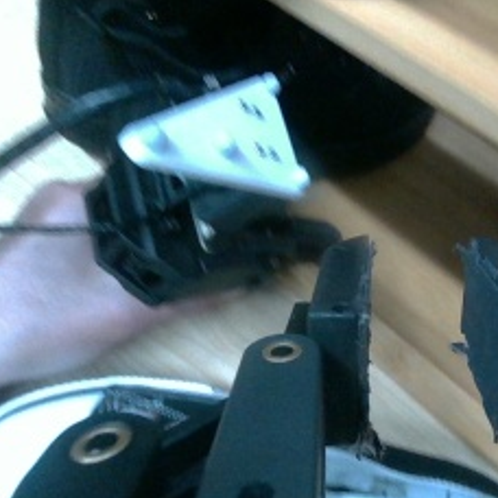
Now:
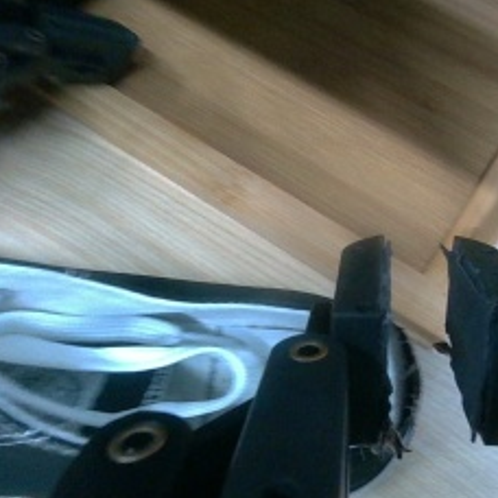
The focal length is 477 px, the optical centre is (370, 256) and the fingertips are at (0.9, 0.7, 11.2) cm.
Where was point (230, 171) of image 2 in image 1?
[397, 345]
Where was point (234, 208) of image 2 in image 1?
[399, 376]
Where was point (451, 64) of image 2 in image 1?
out of view
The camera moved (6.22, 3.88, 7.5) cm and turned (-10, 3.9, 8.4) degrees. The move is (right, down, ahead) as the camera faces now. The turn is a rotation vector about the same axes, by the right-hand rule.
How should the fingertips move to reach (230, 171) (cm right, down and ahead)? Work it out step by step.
Match in image 1: (397, 345)
Lens distortion: small
Without the rotation = (397, 345) rotated by (10, -3.9, -8.4) degrees = (371, 258)
Disparity in x = 371 - 230 = 141 px
Pixels from centre = 371 - 370 = 1 px
Depth = (focal length × move right - pixels from centre × move ahead) / disparity = (477 × 6.22 - 1 × 7.5) / 141 = (2966.94 - 7.5) / 141 = 2959.44 / 141 = 21.0 cm
Right of the camera = (x - centre x) × depth / focal length = (230 - 370) × 21.0 / 477 = -6.2 cm
Down from the camera = (y - centre y) × depth / focal length = (171 - 256) × 21.0 / 477 = -3.7 cm
From the fingertips = (right, down, depth) - fingertips = (-6.2, -3.7, 21.0) - (0.9, 0.7, 11.2) = (-7.1, -4.4, 9.8) cm
Would closing now pinch that exact spot? no
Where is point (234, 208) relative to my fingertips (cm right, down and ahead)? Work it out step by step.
Match in image 1: (399, 376)
Lens distortion: small
Without the rotation = (399, 376) rotated by (10, -3.9, -8.4) degrees = (377, 287)
Disparity in x = 377 - 234 = 143 px
Pixels from centre = 377 - 370 = 7 px
Depth = (focal length × move right - pixels from centre × move ahead) / disparity = (477 × 6.22 - 7 × 7.5) / 143 = (2966.94 - 52.5) / 143 = 2914.44 / 143 = 20.4 cm
Right of the camera = (x - centre x) × depth / focal length = (234 - 370) × 20.4 / 477 = -5.8 cm
Down from the camera = (y - centre y) × depth / focal length = (208 - 256) × 20.4 / 477 = -2.1 cm
From the fingertips = (right, down, depth) - fingertips = (-5.8, -2.1, 20.4) - (0.9, 0.7, 11.2) = (-6.7, -2.8, 9.2) cm
Would closing now pinch that exact spot? no
